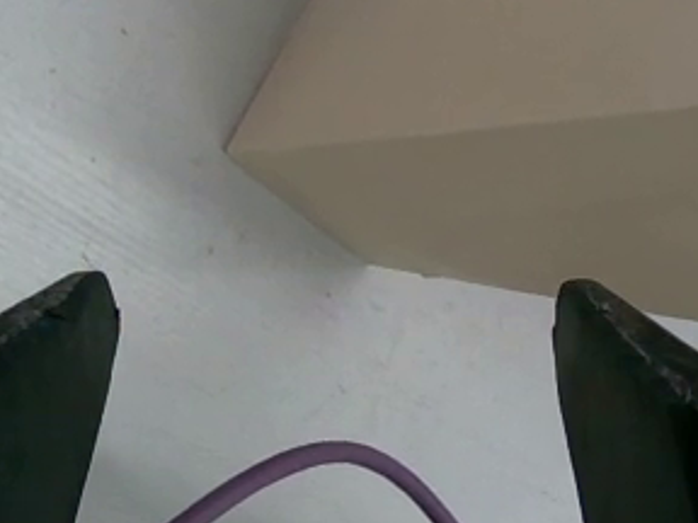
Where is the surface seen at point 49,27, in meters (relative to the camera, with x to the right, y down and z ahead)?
(-0.145, -0.114, 0.457)

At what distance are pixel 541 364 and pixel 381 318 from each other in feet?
0.48

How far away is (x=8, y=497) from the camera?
0.11 meters

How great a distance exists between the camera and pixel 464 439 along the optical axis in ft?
2.06

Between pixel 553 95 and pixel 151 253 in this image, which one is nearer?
pixel 553 95

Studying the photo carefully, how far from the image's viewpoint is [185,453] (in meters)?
0.51

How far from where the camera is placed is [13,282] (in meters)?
0.45

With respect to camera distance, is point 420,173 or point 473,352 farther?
point 473,352

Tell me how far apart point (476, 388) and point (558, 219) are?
0.24 m

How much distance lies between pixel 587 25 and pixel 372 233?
20.5cm

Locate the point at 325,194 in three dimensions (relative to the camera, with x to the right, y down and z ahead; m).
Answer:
(-0.012, -0.036, 0.503)

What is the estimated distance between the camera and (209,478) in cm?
51.9

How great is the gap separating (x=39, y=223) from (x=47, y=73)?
7.3 centimetres

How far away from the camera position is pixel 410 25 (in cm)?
43.9

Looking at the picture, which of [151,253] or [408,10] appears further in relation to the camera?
[151,253]

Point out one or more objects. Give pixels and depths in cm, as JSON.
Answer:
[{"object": "bag", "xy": [650, 59], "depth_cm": 32.0}]

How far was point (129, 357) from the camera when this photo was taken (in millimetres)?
489

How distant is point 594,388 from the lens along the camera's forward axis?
12.2cm
